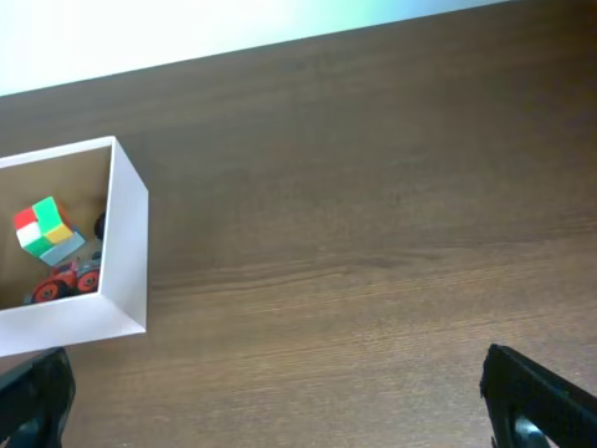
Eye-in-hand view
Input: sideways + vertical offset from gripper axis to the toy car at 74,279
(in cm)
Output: Aligning the claw with the toy car at 74,279 in the end effector's frame takes 19.8cm to the left and 15.1cm down.
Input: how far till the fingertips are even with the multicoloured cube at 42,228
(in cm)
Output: The remaining forward travel before the fingers are even with the multicoloured cube at 42,228 is 33.0cm.
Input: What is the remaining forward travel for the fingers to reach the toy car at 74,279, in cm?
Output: Along where the gripper points, the separation between its tips and the toy car at 74,279 is 27.4cm.
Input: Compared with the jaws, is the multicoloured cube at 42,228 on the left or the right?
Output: Horizontally, the multicoloured cube at 42,228 is offset from the gripper to the left.
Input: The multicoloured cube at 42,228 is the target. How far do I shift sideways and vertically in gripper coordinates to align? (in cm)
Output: The in-plane displacement from the gripper axis to the multicoloured cube at 42,228 amounts to 25.2cm to the left and 12.0cm down.
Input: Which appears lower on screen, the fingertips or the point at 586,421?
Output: The point at 586,421 is lower in the photo.
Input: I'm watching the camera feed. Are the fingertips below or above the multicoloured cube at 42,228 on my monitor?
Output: In the image, the fingertips are below the multicoloured cube at 42,228.
